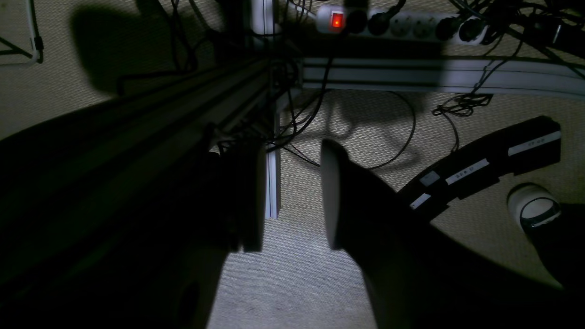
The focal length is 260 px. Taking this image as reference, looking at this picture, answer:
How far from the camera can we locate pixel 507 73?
0.506 m

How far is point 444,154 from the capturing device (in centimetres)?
64.0

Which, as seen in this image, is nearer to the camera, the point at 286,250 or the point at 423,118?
the point at 423,118

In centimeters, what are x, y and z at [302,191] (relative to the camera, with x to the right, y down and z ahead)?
(2.9, 7.7, 73.5)

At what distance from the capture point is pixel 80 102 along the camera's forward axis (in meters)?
0.696

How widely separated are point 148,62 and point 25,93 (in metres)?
0.410

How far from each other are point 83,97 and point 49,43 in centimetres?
14.1

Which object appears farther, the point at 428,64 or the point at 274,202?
the point at 274,202

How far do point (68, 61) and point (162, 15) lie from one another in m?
0.297

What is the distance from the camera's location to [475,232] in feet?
2.415

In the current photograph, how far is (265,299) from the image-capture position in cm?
98.7

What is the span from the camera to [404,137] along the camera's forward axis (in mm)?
631

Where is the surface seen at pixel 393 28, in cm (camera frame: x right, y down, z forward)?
(19.6, -26.3, 49.8)

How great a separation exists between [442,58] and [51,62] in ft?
3.059

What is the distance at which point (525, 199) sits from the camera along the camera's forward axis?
0.630 metres

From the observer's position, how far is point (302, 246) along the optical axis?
32.44 inches

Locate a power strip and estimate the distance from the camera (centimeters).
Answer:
(402,23), 49.3 centimeters
